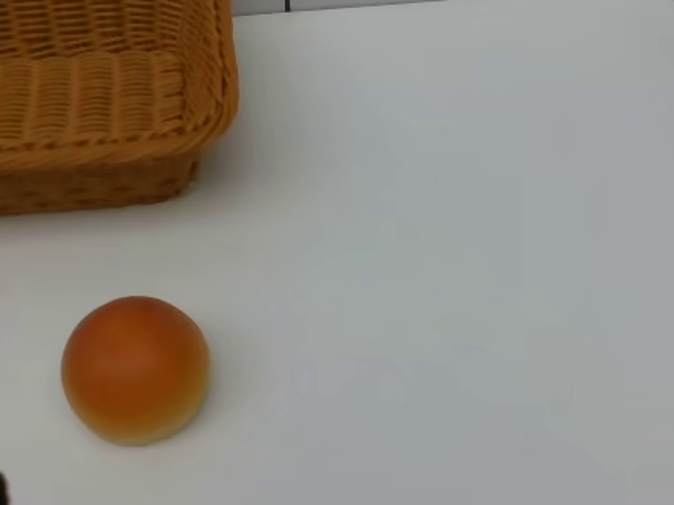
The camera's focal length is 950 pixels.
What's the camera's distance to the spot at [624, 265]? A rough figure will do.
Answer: The camera is 20 inches from the spot at [624, 265].
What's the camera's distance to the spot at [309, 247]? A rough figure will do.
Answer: The camera is 20 inches from the spot at [309, 247].
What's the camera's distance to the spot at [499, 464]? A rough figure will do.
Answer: The camera is 17 inches from the spot at [499, 464].
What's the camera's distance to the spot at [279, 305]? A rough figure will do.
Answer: The camera is 19 inches from the spot at [279, 305].
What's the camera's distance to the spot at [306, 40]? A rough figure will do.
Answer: The camera is 26 inches from the spot at [306, 40].
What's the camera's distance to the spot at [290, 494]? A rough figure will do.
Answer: The camera is 16 inches from the spot at [290, 494].
